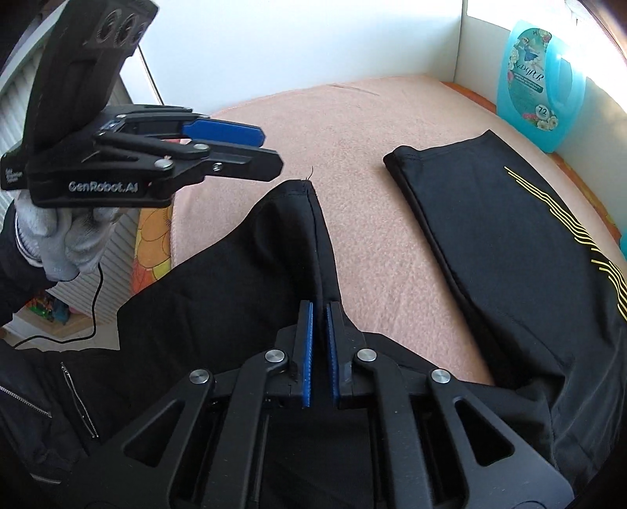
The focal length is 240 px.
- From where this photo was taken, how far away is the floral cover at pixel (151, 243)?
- 0.188 m
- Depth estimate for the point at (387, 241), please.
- 0.165 m
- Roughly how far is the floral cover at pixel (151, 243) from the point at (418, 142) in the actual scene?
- 0.293 m
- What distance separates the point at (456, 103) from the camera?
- 0.310 m
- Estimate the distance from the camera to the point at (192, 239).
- 0.181 m
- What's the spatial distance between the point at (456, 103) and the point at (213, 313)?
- 0.455 m
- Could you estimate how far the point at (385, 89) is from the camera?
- 0.333 m
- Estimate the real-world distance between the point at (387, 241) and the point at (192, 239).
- 0.152 m
